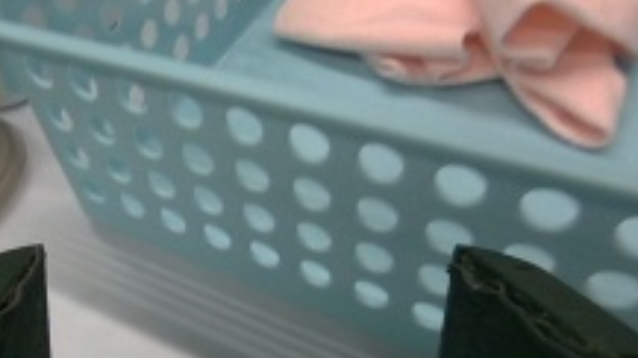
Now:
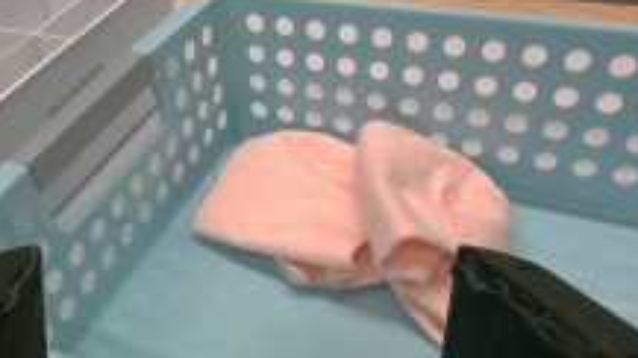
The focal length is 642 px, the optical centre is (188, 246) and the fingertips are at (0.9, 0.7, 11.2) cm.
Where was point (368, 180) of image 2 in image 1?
out of view
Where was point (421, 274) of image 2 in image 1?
[548, 53]
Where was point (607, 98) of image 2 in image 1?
out of view
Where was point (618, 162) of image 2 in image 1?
out of view
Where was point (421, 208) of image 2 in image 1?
out of view
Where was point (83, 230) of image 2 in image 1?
[157, 6]
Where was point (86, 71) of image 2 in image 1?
out of view
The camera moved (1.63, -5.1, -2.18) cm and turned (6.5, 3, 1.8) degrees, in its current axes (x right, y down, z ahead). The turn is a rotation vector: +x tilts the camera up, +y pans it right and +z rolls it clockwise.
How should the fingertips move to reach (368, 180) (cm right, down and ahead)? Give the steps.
Match in image 1: out of view, so can't triangulate
Depth by eye ≈ 25.4 cm
Right of the camera = (x - centre x) * depth / focal length = (368 - 188) * 25.4 / 642 = 7.1 cm
Down from the camera = (y - centre y) * depth / focal length = (180 - 246) * 25.4 / 642 = -2.6 cm
From the fingertips = (right, down, depth) - fingertips = (7.1, -2.6, 25.4) - (0.9, 0.7, 11.2) = (6.2, -3.3, 14.2) cm
Is that point where the fingertips would close? no
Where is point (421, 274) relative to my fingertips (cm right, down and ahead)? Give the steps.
Match in image 1: (548, 53)
Lens distortion: small
Corrected for the turn = (548, 53) rotated by (-6.5, -3, -1.8) degrees = (491, 124)
Disparity in y = 124 - 274 = -150 px
Pixels from centre = 124 - 246 = -122 px
Depth = (focal length * move down - pixels from centre * move ahead) / disparity = (642 * (-5.1) - (-122) * (-2.18)) / (-150) = (-3274.2 - 265.96) / (-150) = -3540.16 / (-150) = 23.6 cm
Right of the camera = (x - centre x) * depth / focal length = (421 - 188) * 23.6 / 642 = 8.6 cm
Down from the camera = (y - centre y) * depth / focal length = (274 - 246) * 23.6 / 642 = 1.0 cm
From the fingertips = (right, down, depth) - fingertips = (8.6, 1.0, 23.6) - (0.9, 0.7, 11.2) = (7.7, 0.3, 12.4) cm
Is that point where the fingertips would close? no
